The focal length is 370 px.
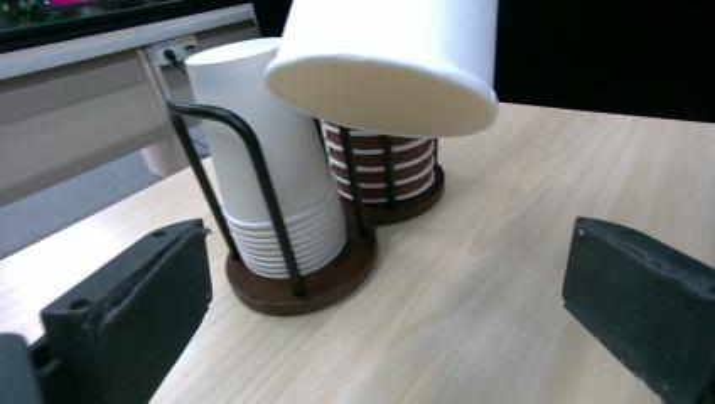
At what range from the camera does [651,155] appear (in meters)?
0.31

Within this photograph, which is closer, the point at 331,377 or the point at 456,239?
the point at 331,377

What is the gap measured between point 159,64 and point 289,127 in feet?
4.87

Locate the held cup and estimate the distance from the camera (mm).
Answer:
(392, 58), 88 mm

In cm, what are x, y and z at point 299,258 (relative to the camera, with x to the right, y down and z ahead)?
(-3.4, 3.5, 22.4)

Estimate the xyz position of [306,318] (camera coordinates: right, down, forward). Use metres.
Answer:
(-0.030, 0.070, 0.218)

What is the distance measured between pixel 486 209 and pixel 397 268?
0.09 metres

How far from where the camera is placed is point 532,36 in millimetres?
834

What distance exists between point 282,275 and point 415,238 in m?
0.10

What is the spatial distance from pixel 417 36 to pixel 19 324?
0.32 m

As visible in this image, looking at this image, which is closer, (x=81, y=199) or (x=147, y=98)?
(x=147, y=98)

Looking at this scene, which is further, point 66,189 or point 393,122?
point 66,189

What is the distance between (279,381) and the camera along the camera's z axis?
7.34 inches

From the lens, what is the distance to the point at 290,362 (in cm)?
19.5

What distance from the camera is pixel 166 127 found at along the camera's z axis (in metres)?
1.51

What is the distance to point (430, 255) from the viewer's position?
0.25 m

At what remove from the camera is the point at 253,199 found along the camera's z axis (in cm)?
20.2

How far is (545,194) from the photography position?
11.33 inches
